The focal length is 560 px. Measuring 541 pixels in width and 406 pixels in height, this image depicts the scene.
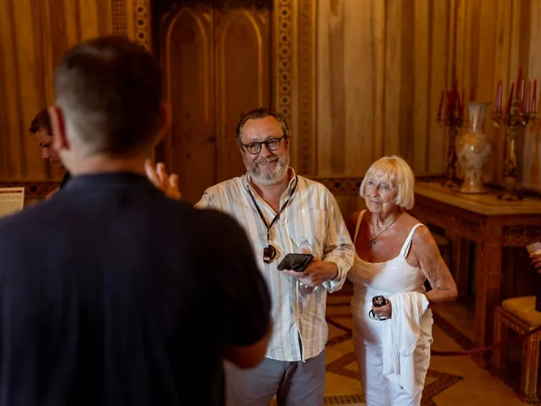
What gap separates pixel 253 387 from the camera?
2169mm

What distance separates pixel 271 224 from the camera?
2212mm

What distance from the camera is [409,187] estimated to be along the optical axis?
2.53 metres

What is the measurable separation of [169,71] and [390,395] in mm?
4642

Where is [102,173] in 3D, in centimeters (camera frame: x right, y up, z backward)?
(-29, 5, -95)

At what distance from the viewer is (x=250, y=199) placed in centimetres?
224

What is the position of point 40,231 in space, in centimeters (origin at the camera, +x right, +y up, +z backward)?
(-37, -5, -89)

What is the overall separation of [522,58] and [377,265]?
315cm

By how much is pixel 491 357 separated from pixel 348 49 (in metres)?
3.40

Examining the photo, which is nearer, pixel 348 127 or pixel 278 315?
pixel 278 315

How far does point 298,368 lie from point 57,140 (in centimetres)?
150

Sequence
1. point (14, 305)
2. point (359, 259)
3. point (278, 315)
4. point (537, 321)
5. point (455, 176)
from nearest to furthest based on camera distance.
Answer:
point (14, 305) → point (278, 315) → point (359, 259) → point (537, 321) → point (455, 176)

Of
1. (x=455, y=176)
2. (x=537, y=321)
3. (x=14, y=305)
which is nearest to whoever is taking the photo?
(x=14, y=305)

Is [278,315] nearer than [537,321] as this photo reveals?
Yes

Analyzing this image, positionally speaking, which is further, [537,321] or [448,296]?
[537,321]

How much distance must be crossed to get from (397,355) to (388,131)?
13.1 ft

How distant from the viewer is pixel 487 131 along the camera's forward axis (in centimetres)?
539

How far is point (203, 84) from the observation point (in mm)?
6221

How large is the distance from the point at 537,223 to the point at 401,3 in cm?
300

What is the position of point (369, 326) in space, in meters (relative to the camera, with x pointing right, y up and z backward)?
(0.45, -0.56, -2.53)

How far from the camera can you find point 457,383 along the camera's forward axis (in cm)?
380

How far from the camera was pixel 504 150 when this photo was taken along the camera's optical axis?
5055mm

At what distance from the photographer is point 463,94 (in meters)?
5.80
